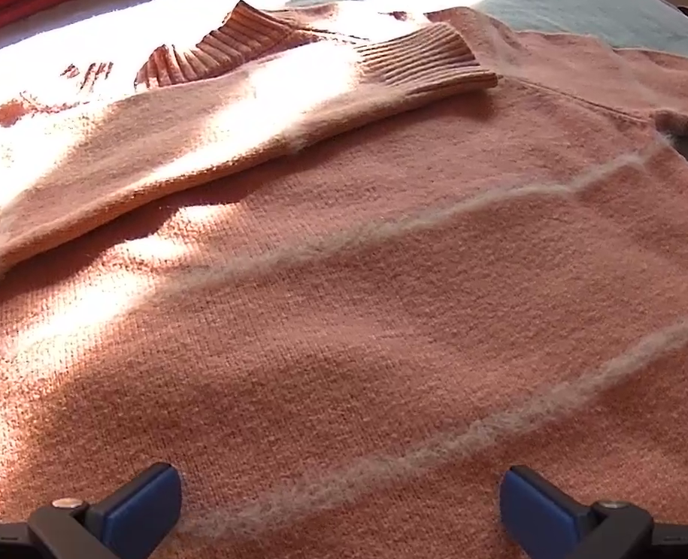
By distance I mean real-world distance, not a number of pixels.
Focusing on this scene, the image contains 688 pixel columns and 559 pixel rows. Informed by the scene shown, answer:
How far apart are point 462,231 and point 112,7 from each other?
43.8 cm

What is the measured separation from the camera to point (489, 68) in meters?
0.320

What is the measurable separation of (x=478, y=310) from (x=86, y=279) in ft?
0.495

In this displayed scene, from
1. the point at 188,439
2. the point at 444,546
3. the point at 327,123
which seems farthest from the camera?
the point at 327,123

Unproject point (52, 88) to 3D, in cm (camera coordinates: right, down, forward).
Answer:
(-19.1, -13.1, 32.1)

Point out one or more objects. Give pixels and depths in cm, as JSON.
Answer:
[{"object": "pink sweater", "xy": [349, 299], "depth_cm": 19.7}, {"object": "collar", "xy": [213, 50], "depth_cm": 33.5}]

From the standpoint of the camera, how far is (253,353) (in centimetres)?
17.9

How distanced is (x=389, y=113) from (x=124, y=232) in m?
0.138

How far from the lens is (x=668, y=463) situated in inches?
6.08

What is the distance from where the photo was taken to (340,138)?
0.262 m

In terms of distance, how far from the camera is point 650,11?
492 mm

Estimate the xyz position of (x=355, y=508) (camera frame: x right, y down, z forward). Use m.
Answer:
(0.003, 0.064, 0.147)

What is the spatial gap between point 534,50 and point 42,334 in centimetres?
35.5

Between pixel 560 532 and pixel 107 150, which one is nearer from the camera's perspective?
pixel 560 532

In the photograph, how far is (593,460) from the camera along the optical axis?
0.156m

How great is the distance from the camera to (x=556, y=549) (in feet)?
0.332

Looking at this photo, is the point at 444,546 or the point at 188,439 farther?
the point at 188,439

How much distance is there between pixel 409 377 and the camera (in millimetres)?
175
